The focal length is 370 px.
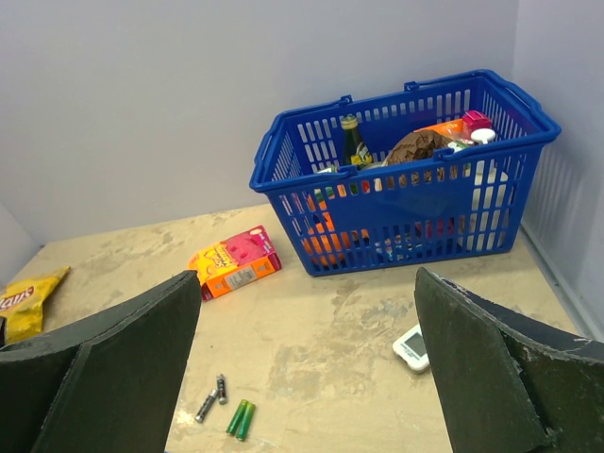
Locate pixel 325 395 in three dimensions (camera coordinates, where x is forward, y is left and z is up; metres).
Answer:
(0.465, -0.020, -0.206)

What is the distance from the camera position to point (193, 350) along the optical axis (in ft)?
1.882

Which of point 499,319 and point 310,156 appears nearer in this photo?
point 499,319

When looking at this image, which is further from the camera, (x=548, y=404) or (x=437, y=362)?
(x=437, y=362)

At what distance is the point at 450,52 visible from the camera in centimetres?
65.7

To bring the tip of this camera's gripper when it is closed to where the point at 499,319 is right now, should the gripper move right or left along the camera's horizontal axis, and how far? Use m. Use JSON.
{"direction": "right", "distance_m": 0.048}

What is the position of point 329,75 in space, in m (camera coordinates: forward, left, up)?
(0.696, -0.038, 0.294)

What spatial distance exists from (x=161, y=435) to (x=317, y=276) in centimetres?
53.1

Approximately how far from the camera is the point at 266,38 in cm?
66.4

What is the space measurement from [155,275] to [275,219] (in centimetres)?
27.3

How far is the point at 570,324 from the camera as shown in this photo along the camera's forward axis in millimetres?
460

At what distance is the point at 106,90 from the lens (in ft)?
2.427

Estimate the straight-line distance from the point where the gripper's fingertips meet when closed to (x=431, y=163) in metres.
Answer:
0.358

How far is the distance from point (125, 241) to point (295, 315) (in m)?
0.543

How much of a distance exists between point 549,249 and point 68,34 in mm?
937

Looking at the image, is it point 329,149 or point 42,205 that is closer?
point 329,149

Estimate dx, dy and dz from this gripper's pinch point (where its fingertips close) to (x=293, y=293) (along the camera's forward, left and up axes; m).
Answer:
(0.470, 0.026, -0.085)

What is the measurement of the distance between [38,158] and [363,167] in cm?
74.5

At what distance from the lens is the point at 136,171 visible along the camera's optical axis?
850 millimetres

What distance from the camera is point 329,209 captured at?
0.530 metres

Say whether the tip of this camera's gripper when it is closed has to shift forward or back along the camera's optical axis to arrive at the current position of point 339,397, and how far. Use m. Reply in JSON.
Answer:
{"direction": "forward", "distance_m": 0.309}

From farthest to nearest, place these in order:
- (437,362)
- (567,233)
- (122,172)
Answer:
(122,172) → (567,233) → (437,362)

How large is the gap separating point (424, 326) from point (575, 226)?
1.695 ft

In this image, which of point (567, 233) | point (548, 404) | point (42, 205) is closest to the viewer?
point (548, 404)

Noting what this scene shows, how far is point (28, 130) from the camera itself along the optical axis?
807 mm

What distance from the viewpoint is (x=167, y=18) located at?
65.4 cm

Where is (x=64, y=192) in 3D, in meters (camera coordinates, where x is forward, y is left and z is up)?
(0.900, 0.600, 0.096)
